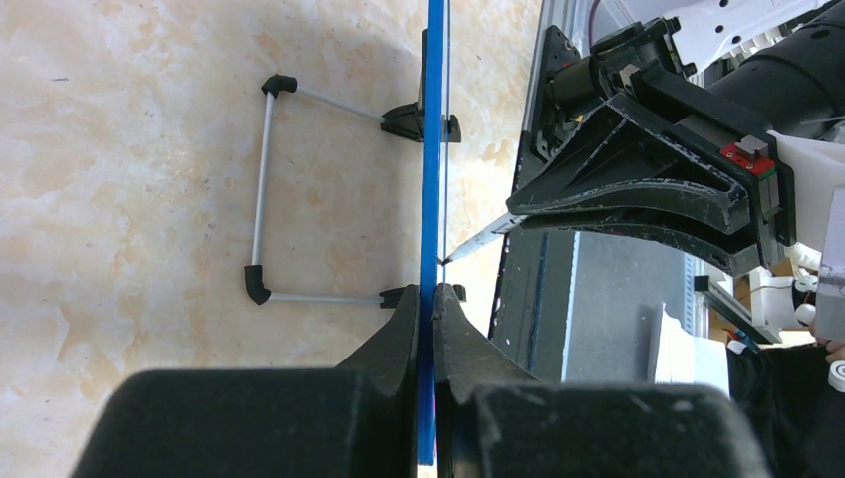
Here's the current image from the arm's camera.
Input: Please report the left/right offset of the marker near column 508, row 221 from the gripper. Give it in centimeters. Answer in a sentence.
Output: The left-right offset of the marker near column 508, row 221 with respect to the end effector is 4.8 cm right.
Input: how far forward must the claw go to be level with the marker near column 508, row 221
Give it in centimeters. Answer in a sentence.
Output: Depth-wise, along the approach, the marker near column 508, row 221 lies in front of the fingers by 9.7 cm.
